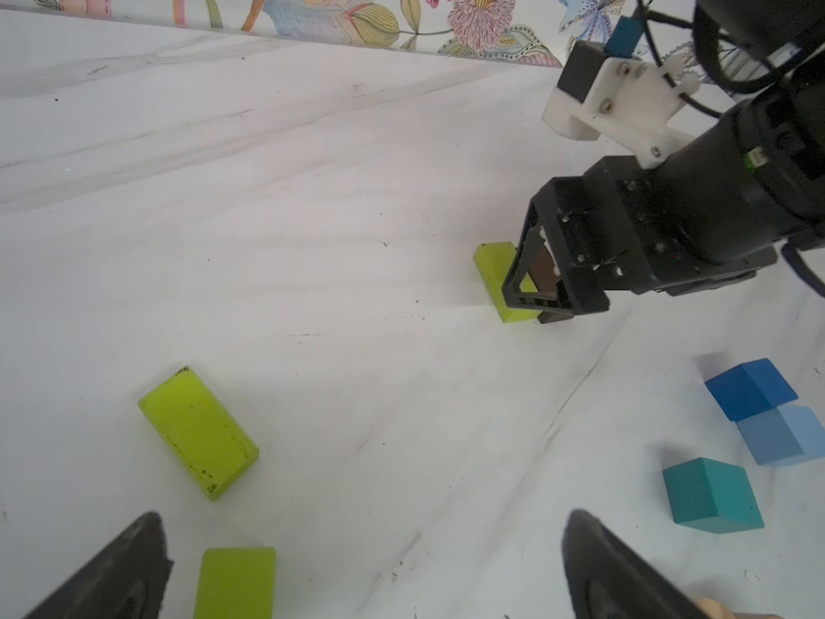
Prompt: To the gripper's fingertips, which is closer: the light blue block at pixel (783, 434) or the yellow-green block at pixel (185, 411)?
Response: The yellow-green block

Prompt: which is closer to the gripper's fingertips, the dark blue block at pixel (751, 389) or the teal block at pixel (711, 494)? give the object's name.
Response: The teal block

